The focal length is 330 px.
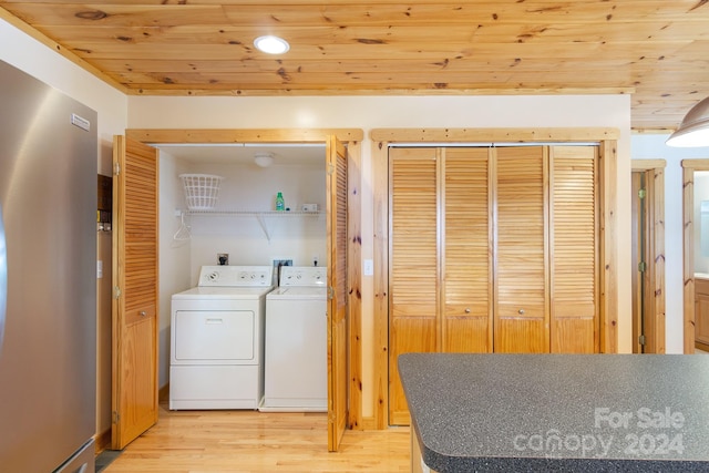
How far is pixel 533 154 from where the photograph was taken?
2.24 m

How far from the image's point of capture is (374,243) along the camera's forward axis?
7.47 ft

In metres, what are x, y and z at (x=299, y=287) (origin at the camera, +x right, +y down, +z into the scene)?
(-0.48, 0.44, 2.92)

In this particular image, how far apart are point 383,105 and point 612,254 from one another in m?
1.83

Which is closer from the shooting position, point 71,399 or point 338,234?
point 71,399

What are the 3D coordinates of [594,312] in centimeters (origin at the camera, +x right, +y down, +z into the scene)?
(162, 52, 226)

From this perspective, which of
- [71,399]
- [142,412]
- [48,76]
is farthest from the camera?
[142,412]

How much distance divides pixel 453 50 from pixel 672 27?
101 cm

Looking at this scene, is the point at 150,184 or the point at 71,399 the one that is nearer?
the point at 71,399

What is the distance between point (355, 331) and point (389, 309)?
28cm

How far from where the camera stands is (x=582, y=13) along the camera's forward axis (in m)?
1.51

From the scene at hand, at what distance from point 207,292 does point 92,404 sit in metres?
1.28

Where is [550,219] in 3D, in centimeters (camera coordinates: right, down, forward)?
(130, -11, 222)

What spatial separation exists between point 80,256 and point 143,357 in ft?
4.12

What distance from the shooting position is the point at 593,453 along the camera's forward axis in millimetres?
642

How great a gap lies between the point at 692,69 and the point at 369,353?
2683mm

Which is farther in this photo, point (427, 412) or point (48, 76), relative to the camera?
point (48, 76)

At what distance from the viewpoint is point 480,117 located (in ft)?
7.51

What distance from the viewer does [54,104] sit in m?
1.13

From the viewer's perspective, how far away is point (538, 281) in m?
2.24

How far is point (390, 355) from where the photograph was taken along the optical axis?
2289 millimetres

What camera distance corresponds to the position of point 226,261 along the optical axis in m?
3.12

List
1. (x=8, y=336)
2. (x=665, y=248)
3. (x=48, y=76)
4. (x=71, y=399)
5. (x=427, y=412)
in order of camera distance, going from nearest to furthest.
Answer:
(x=427, y=412) → (x=8, y=336) → (x=71, y=399) → (x=48, y=76) → (x=665, y=248)
